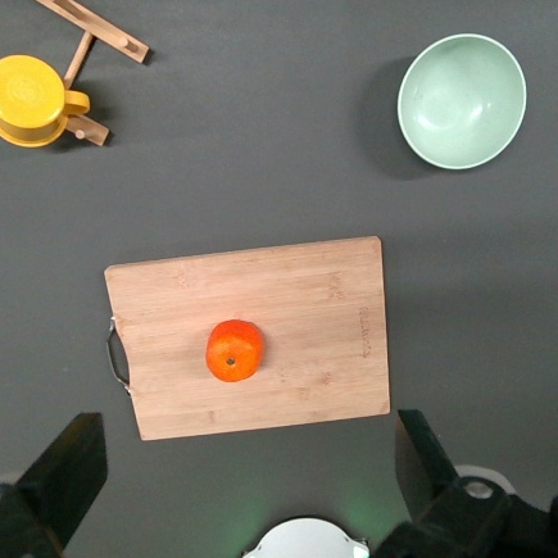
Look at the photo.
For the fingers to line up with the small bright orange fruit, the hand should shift five centimetres to the left.
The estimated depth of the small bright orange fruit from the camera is fifty-seven centimetres.
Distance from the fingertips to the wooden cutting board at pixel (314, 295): forty-five centimetres.
